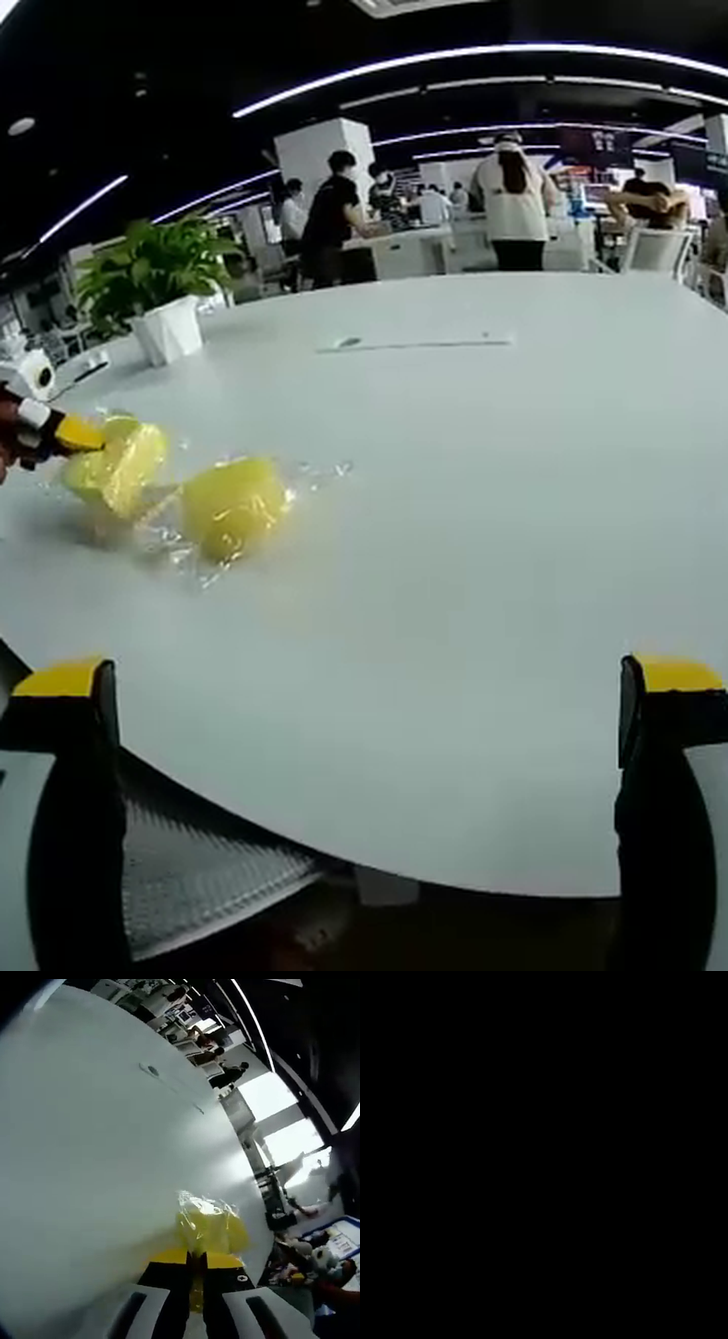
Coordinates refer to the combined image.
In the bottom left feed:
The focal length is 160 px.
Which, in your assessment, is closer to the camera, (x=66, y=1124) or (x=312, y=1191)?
(x=66, y=1124)

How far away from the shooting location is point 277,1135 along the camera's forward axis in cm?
392.6

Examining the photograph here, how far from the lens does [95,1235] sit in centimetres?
11.2

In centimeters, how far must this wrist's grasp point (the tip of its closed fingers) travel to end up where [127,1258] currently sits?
7.0

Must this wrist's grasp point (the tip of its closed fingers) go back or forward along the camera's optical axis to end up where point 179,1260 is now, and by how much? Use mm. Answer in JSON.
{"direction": "back", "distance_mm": 35}

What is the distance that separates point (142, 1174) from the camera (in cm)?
19.4

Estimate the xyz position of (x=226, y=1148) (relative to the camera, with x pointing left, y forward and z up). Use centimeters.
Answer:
(-17.0, 57.1, 4.2)

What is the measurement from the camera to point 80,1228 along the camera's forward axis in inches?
4.12

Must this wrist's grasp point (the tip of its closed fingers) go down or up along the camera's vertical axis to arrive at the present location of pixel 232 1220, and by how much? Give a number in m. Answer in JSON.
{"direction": "down", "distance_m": 0.037}

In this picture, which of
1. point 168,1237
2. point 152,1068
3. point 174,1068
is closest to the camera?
point 168,1237

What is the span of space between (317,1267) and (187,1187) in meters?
0.435

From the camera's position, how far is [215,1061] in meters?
2.438

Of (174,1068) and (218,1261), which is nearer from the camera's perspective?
(218,1261)

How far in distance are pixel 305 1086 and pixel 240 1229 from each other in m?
4.417

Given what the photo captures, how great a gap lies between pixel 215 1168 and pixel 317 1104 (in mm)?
4083

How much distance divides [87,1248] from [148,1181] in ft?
0.372

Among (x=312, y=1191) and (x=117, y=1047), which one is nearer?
(x=117, y=1047)

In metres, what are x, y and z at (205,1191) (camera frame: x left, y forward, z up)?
(-0.050, 0.301, -0.063)

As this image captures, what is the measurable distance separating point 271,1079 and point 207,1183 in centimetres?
559.9

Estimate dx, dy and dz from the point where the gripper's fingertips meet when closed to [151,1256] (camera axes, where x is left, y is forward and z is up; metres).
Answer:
(0.044, 0.024, -0.040)

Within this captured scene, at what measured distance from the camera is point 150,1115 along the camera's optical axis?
0.879ft

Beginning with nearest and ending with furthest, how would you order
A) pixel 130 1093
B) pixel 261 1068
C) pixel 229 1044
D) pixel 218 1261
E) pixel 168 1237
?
pixel 218 1261 < pixel 168 1237 < pixel 130 1093 < pixel 229 1044 < pixel 261 1068

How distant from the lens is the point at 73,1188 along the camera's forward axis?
4.60 inches

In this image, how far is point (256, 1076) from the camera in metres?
4.518

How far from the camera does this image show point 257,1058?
452.9 centimetres

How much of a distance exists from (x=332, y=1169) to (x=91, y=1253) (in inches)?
49.09

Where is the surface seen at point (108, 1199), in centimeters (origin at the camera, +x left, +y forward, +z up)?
(7.1, 14.1, -3.8)
